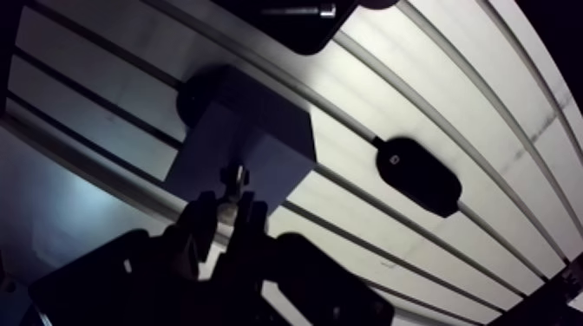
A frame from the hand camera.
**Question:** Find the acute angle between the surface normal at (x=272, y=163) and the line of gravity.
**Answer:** 2 degrees

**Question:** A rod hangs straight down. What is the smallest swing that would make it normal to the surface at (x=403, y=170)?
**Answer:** 23 degrees

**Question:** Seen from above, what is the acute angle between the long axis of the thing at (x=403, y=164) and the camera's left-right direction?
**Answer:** 28 degrees

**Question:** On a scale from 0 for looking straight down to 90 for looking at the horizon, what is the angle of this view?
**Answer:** 34 degrees

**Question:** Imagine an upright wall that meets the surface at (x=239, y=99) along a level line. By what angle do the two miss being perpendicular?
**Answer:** 90 degrees

